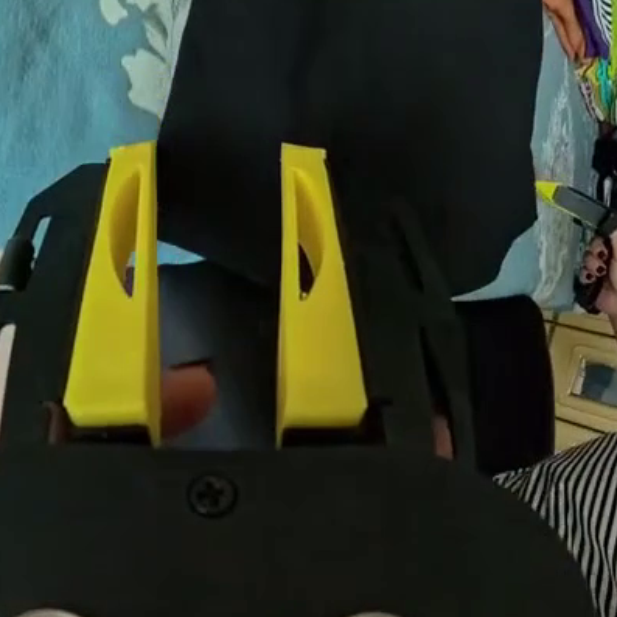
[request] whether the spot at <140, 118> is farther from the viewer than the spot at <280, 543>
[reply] Yes.
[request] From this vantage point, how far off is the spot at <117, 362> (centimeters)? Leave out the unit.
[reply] 7.1
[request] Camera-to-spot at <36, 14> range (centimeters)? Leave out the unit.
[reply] 12.6
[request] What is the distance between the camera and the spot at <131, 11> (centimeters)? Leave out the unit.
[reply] 15.6
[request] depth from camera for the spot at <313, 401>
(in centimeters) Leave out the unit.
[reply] 7.4
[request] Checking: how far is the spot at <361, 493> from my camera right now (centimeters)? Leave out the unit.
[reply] 6.1
